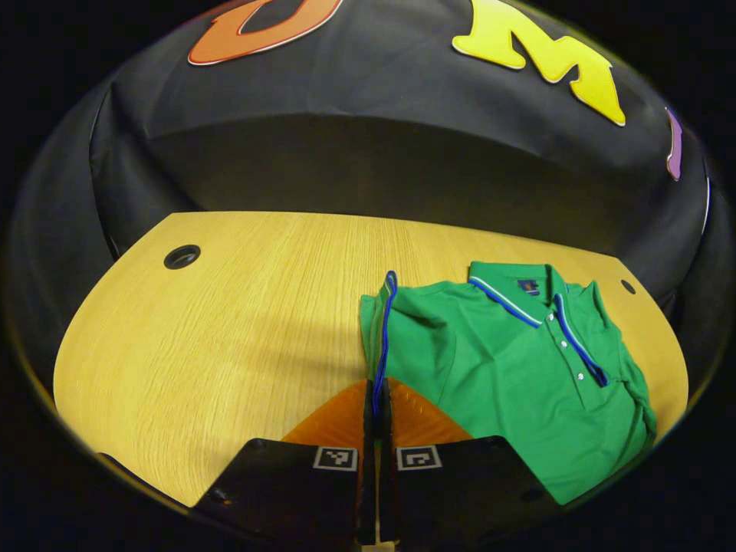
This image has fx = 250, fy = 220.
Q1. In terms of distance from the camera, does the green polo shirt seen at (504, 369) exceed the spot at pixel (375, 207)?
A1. no

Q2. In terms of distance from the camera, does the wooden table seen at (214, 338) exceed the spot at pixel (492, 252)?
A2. no

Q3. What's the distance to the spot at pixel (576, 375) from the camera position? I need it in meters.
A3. I'd estimate 0.159 meters.

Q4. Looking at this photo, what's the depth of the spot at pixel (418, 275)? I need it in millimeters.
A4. That's 268 millimeters.

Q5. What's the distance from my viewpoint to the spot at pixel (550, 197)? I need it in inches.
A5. 12.0 inches, roughly.

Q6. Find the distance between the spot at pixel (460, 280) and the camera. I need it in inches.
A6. That's 10.7 inches.

